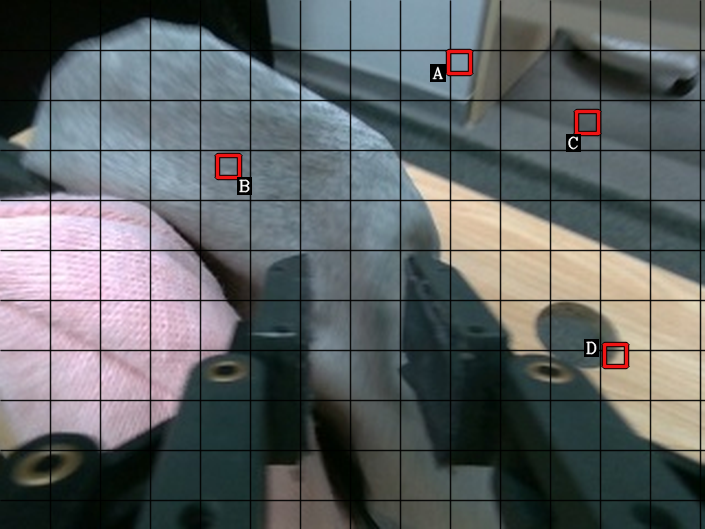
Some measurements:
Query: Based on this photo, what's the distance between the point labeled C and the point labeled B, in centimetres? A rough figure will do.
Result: 152 centimeters
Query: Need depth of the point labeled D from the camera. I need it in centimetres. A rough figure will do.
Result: 31 centimeters
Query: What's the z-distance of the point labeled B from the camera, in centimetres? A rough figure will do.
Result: 15 centimeters
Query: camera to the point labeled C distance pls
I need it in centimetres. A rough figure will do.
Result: 144 centimeters
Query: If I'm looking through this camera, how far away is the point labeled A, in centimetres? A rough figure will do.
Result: 134 centimeters
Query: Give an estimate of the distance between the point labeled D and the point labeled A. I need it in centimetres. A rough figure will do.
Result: 121 centimeters
